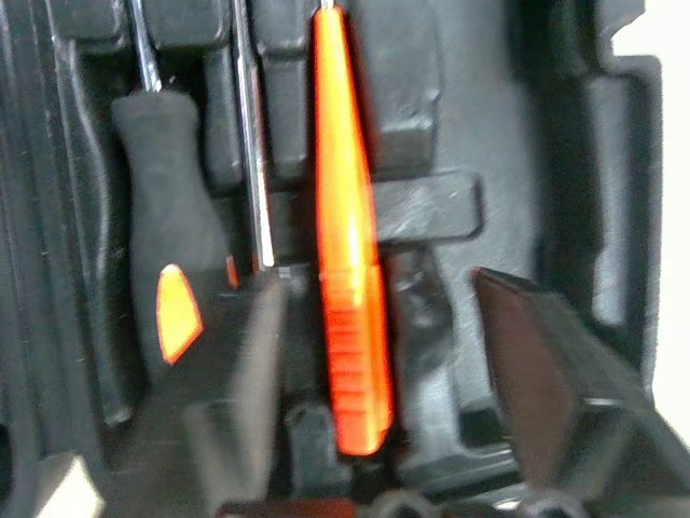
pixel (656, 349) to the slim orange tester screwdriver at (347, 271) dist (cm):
8.0
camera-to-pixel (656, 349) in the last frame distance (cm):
10.6
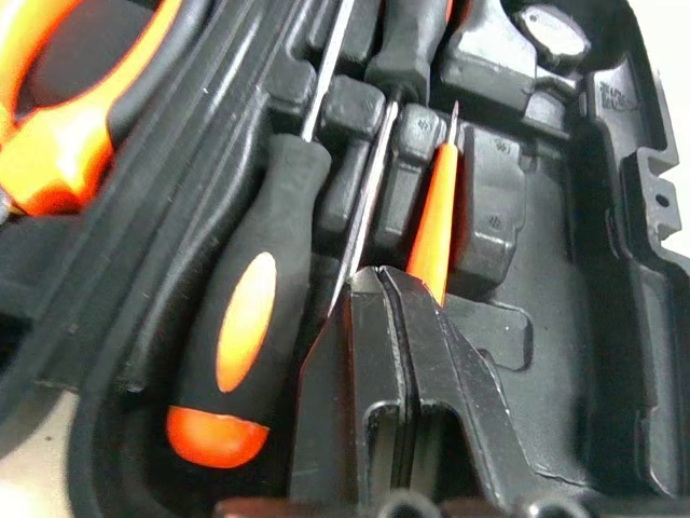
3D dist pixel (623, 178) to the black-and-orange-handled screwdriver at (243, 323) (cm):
13.1
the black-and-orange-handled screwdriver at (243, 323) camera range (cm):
8.8
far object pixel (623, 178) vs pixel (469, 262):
pixel (623, 178)
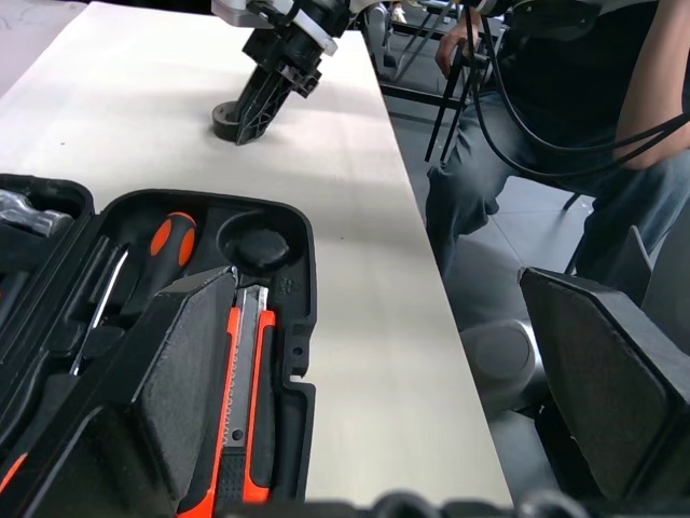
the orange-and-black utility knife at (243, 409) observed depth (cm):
21.0
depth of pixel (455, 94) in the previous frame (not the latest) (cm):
15.0
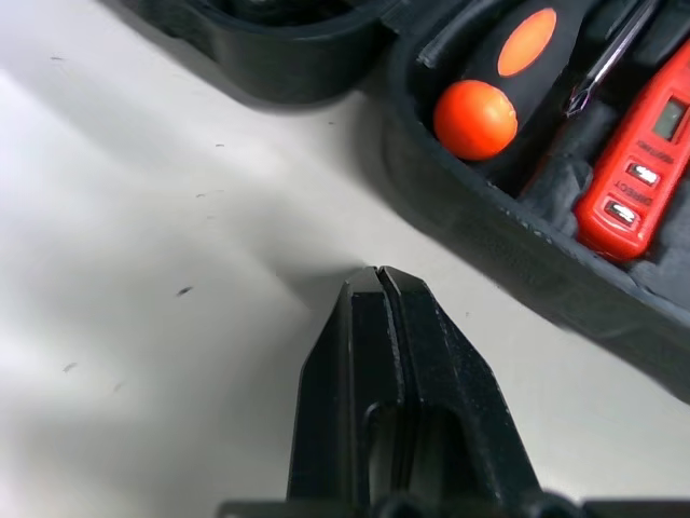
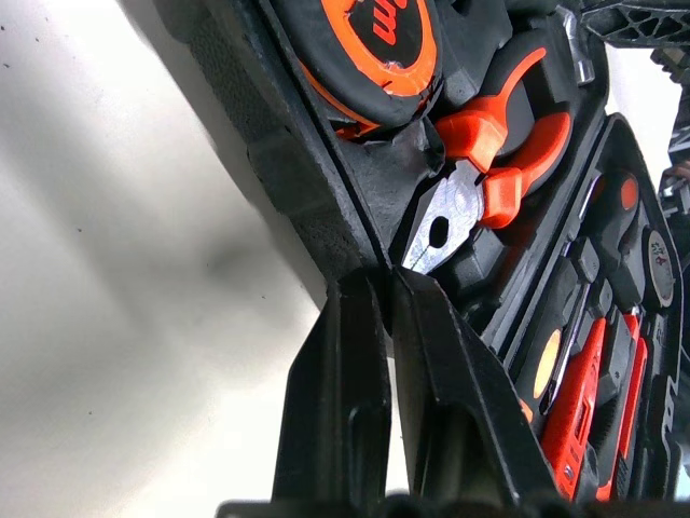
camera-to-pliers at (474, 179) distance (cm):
13.6
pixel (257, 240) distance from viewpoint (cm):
10.9
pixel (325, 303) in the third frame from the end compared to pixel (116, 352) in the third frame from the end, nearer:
pixel (116, 352) in the third frame from the end
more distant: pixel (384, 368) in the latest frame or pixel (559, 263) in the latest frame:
pixel (559, 263) in the latest frame
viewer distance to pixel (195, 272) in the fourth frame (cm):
10.2
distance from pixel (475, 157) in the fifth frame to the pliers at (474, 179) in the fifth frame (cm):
0.7
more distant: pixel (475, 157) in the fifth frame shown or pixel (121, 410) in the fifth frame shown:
pixel (475, 157) in the fifth frame shown
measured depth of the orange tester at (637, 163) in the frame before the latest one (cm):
10.2
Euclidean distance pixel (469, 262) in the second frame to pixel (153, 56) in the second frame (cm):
9.8
